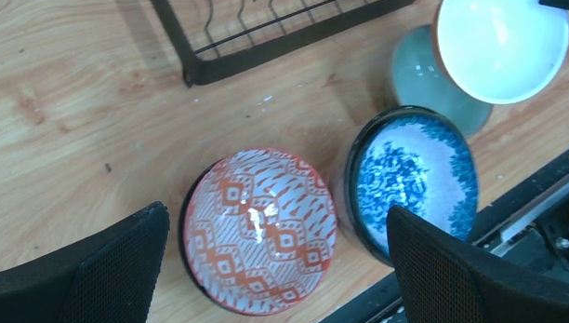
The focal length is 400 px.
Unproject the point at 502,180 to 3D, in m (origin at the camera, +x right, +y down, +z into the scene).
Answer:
(0.256, 0.022, 0.473)

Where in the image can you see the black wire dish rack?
(312,21)

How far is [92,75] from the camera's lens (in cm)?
35.2

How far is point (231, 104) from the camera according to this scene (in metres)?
0.387

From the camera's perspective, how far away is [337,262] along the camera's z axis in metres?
0.390

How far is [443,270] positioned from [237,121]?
0.306m

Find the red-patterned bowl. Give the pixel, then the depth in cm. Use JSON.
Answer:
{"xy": [260, 230], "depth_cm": 33.2}

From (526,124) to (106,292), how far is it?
537 mm

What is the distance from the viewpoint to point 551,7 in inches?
13.16

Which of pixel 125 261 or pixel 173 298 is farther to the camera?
pixel 173 298

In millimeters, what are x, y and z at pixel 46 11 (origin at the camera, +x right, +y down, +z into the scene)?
(-212, -134, 350)

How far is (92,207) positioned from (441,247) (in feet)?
1.007

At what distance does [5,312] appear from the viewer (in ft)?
0.199

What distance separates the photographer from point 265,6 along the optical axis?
1.370 ft

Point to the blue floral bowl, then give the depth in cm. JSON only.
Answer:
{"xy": [410, 178], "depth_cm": 36.4}

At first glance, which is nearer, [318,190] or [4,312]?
[4,312]

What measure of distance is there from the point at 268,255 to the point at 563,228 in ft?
1.241

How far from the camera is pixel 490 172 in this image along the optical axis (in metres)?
0.469

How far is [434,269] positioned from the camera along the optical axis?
0.104 meters

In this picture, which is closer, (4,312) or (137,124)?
(4,312)
